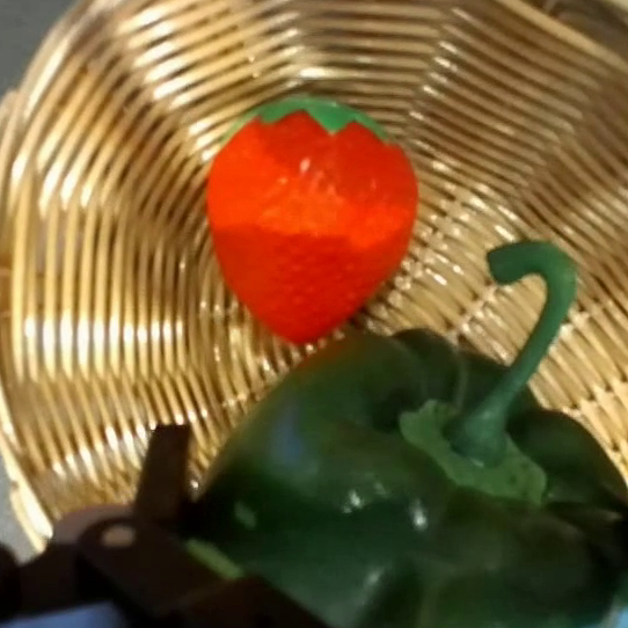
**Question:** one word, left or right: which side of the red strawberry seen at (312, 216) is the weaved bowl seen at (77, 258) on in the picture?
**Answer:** Left.

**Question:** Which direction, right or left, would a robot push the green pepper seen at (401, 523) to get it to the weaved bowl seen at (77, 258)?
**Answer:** Left.

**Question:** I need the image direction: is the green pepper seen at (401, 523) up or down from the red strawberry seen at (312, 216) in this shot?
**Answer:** Down.

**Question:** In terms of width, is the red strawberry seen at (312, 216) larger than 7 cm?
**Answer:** Nope.

